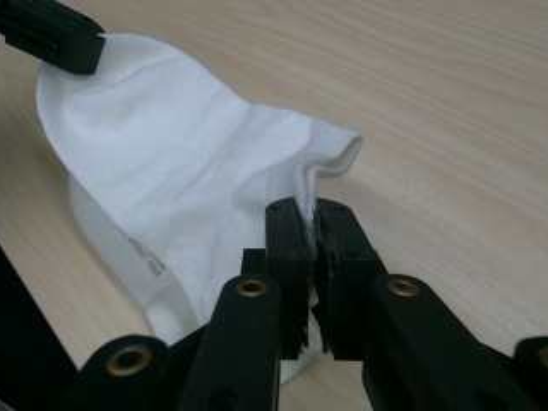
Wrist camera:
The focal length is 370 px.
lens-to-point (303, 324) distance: 8 cm
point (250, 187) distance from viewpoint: 14 cm
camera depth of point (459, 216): 18 cm
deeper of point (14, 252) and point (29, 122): point (29, 122)
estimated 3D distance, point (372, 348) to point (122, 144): 16 cm
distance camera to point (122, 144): 18 cm
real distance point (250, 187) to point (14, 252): 15 cm
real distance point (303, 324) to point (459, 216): 13 cm
